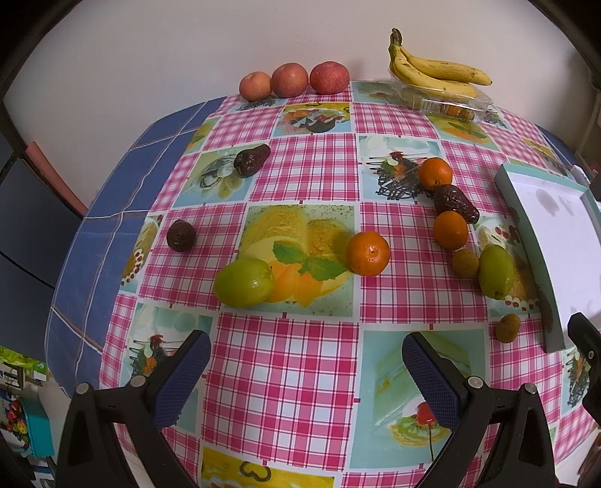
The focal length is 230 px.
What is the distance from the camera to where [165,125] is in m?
0.450

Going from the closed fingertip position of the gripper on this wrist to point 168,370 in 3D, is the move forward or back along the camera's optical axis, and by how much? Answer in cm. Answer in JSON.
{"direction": "back", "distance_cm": 6.2}

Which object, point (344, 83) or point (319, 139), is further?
point (344, 83)

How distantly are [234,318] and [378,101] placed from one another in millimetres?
431

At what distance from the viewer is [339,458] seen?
129mm

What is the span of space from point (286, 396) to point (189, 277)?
0.154 m

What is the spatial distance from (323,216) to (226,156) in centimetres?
19.5

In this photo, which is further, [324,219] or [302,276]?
[324,219]

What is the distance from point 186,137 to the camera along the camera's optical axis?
0.378m

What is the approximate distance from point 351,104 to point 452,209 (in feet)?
0.907

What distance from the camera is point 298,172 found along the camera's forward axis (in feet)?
0.871

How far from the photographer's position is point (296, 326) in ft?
0.608

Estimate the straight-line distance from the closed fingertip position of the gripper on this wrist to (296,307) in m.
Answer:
0.062

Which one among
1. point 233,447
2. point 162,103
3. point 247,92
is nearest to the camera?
point 233,447

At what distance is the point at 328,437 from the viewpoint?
0.456ft

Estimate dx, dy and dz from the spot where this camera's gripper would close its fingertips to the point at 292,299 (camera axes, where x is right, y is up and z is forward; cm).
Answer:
(-1.0, 0.4, 6.6)

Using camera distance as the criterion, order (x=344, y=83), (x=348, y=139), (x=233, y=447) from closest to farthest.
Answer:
(x=233, y=447) → (x=348, y=139) → (x=344, y=83)

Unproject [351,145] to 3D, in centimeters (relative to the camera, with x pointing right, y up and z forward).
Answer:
(6.3, 15.7, 27.3)

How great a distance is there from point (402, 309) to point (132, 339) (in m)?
0.283

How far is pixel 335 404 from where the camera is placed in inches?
5.96

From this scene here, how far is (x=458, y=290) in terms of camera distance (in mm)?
175

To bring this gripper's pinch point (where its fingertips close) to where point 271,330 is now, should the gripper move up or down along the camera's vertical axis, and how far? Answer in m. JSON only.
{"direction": "down", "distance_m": 0.021}

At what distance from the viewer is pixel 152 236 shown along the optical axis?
26.2 cm

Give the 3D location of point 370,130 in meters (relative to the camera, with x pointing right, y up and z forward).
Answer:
(0.095, 0.189, 0.279)

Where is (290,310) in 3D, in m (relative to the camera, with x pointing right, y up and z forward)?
(-0.012, -0.040, 0.192)

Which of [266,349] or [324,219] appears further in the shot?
[324,219]

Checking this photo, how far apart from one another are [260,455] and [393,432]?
10.7cm
